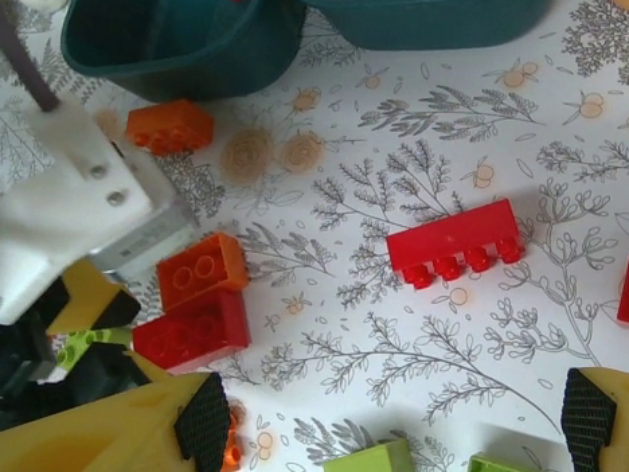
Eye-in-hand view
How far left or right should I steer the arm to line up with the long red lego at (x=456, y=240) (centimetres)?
3.2 cm to the right.
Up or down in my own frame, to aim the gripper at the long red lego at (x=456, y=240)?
Down.
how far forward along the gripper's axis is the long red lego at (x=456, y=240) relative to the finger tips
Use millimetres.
149 mm.
